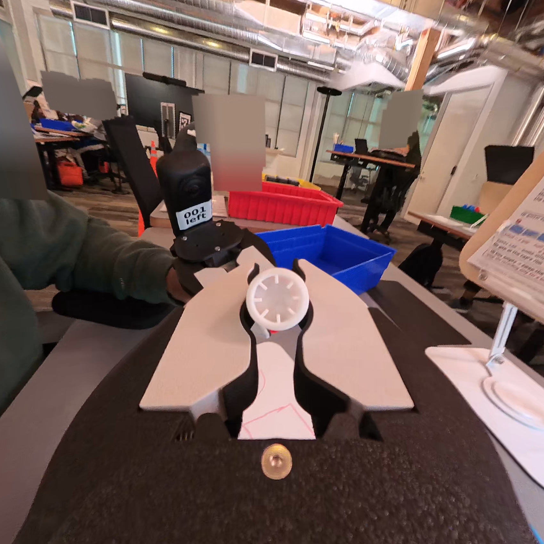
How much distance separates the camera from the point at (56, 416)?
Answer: Roughly 263 millimeters.
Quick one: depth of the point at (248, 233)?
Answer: Roughly 286 millimeters.
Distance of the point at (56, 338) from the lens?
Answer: Roughly 432 millimeters.
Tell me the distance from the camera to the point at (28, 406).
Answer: Roughly 269 millimeters.
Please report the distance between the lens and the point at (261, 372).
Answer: Roughly 352 millimeters.
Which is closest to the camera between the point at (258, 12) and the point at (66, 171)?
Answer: The point at (66, 171).
